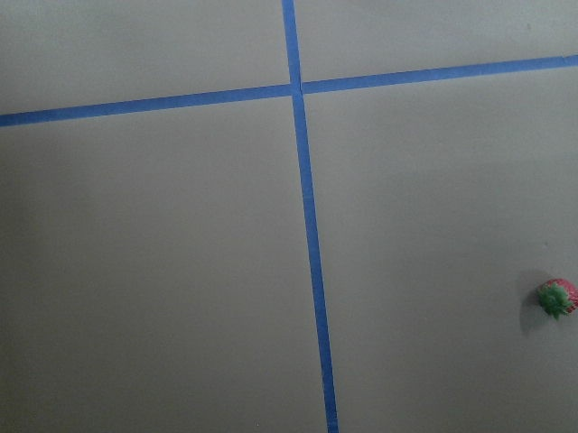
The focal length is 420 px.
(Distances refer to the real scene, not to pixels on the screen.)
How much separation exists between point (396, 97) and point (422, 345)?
22.1 cm

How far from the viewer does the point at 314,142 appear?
36.5 cm

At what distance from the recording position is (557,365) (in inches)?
14.98

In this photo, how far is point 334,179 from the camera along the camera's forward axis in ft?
1.204

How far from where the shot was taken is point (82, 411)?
37.5cm

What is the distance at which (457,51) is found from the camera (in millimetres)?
362

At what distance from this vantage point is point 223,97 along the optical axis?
1.185 ft

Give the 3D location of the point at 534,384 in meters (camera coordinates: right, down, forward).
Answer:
(0.223, 0.151, 0.381)

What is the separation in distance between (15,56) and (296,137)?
249mm

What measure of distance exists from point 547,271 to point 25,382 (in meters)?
0.477

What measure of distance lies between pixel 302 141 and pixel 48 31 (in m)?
0.236

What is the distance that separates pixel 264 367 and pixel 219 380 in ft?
0.138

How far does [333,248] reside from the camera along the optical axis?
0.371m

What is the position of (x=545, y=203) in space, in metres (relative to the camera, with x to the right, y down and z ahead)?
(0.226, -0.014, 0.371)

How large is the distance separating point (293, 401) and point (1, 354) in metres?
0.264

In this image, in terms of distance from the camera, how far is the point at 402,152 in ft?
1.203

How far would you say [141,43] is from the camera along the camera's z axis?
0.358m

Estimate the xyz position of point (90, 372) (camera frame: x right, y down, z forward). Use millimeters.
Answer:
(-177, 137, 373)
